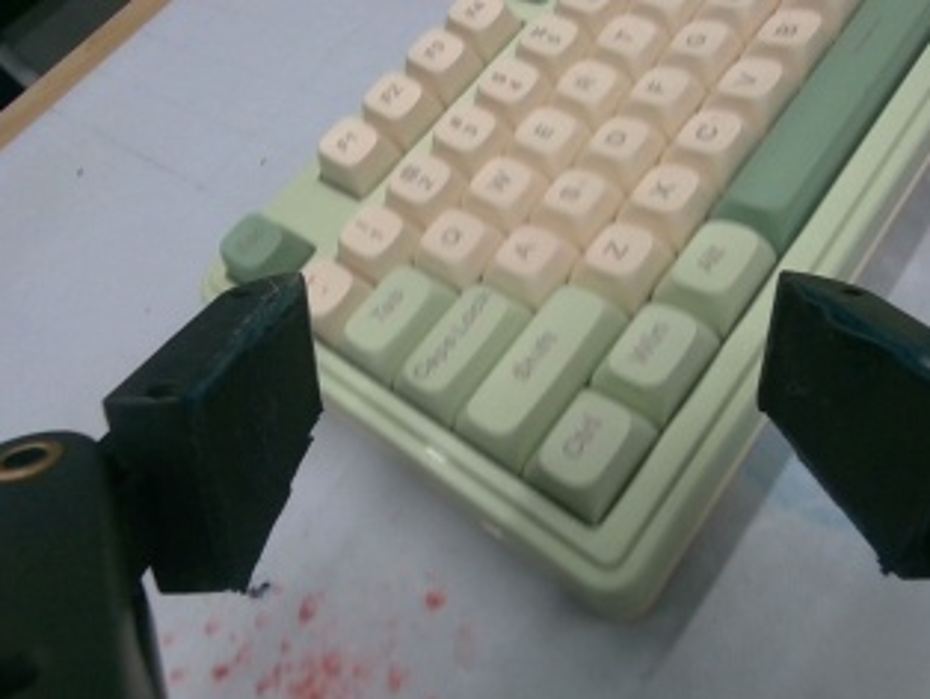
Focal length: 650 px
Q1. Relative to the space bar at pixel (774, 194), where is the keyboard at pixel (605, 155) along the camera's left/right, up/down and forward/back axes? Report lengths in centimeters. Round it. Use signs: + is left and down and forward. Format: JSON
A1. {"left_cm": 3, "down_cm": -1, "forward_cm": 2}

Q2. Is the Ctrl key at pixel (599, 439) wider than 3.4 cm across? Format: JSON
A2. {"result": false}

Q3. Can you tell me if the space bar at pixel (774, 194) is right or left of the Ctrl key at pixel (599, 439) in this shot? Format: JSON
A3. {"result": "right"}

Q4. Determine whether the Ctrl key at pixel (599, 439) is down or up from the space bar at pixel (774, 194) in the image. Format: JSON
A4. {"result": "down"}

